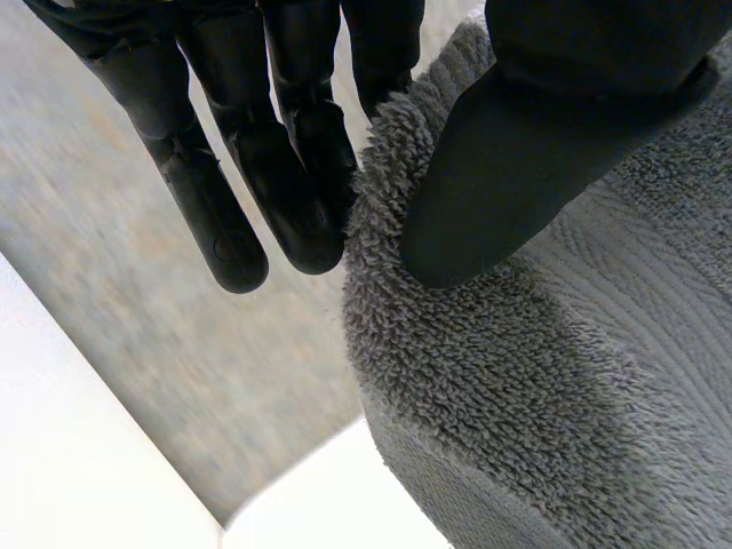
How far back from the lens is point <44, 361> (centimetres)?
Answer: 55.4 cm
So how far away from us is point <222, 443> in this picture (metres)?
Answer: 0.704 m
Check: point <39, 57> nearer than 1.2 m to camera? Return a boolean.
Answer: true
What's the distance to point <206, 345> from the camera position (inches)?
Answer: 27.3 in
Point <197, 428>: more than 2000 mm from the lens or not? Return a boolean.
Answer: false
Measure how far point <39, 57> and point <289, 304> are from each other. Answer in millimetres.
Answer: 498 mm
